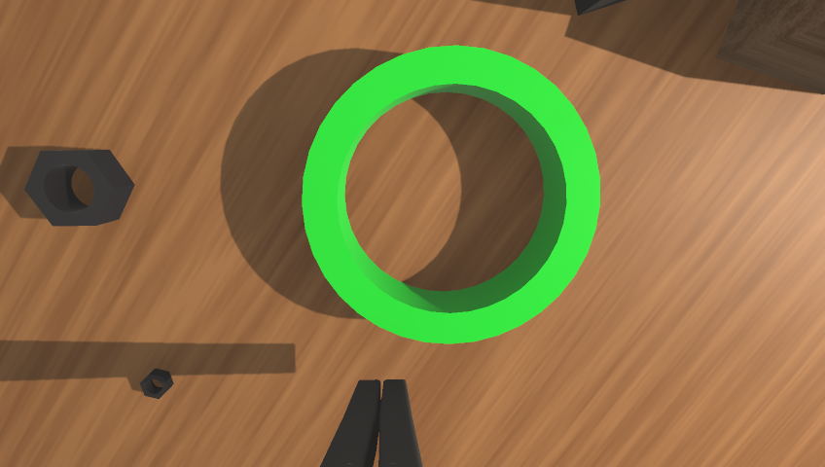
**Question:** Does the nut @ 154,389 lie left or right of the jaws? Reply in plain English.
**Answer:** To reach the nut @ 154,389, the hand has to go left.

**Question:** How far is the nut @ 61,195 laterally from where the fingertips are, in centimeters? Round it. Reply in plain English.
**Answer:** The side-to-side move that centers the gripper on the nut @ 61,195 is 11 centimeters to the left.

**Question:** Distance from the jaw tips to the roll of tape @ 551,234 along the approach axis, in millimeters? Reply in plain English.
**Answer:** The gripper's remaining advance to be level with the roll of tape @ 551,234 is 14 millimeters.

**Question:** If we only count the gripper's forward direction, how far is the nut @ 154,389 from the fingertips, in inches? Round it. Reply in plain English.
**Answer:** The remaining forward travel before the fingers are even with the nut @ 154,389 is 1 inch.

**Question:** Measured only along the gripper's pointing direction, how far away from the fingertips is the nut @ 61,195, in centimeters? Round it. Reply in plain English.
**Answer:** Along the tool axis, the nut @ 61,195 sits beyond the tool tip by 2 centimeters.

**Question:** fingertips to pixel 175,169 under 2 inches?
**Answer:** no

